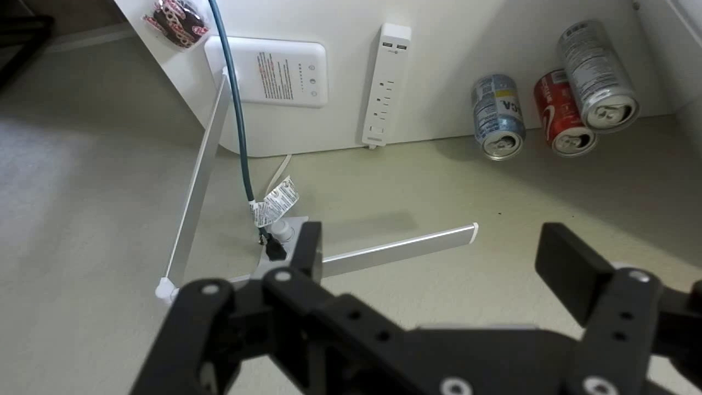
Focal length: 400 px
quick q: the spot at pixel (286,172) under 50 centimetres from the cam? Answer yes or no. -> No
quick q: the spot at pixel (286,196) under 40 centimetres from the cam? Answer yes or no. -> No
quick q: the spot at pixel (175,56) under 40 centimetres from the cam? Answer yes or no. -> No
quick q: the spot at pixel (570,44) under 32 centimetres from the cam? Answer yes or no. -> No
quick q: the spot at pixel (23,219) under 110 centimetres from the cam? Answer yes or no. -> Yes
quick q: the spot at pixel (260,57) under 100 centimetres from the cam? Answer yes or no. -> Yes
